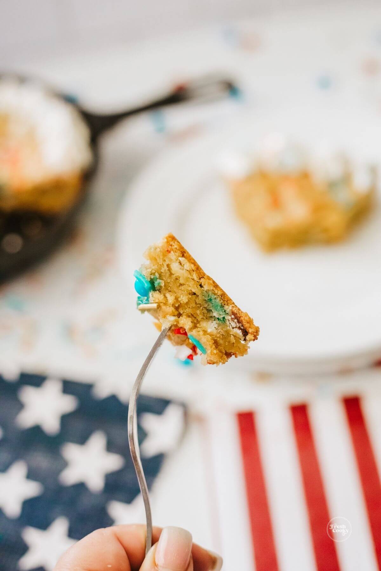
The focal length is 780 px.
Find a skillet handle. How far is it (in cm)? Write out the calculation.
Position in the image: (171, 99)
Endpoints: (88, 124), (232, 82)
Size in the image = √((232 - 88)² + (124 - 82)²) = 150 px
Actual size ≈ 9.8 cm
Depth = focal length · actual size / size in the image = 780 · 9.8 / 150 = 51.0 cm
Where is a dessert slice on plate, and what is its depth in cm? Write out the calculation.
Position in the image: (299, 196)
Endpoints: (232, 193), (372, 197)
Size in the image = √((372 - 232)² + (197 - 193)²) = 140 px
Actual size ≈ 8.4 cm
Depth = focal length · actual size / size in the image = 780 · 8.4 / 140 = 46.8 cm
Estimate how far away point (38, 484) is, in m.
0.406
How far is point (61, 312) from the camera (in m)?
0.470
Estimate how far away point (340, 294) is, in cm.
43.8
